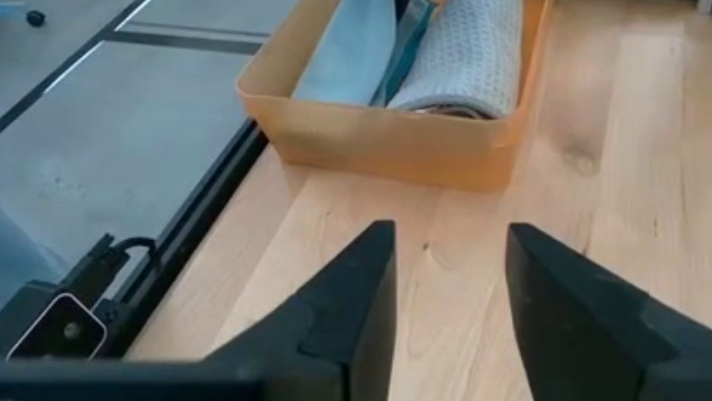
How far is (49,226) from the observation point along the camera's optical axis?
5.115 ft

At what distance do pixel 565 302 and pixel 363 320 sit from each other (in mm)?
28

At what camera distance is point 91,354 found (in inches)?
12.37

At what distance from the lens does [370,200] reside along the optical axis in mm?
368

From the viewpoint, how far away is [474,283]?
0.311 metres

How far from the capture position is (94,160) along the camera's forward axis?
1.714 metres

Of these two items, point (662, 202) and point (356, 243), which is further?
point (662, 202)

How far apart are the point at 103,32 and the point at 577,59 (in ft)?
7.279

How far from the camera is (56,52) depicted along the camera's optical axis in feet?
7.146

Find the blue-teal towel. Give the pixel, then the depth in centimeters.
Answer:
[362,25], 38.3 centimeters

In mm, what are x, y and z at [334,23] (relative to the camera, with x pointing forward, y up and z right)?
(390, 124, -15)

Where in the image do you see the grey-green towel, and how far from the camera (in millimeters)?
(464, 39), 376 millimeters

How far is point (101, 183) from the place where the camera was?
1.640 m

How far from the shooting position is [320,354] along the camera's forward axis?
0.203 feet

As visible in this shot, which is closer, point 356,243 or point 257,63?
point 356,243

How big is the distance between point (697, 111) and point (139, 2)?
7.928 feet

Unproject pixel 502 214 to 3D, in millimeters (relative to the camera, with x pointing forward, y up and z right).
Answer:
(339, -8, 90)

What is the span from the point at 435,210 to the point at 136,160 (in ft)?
4.910
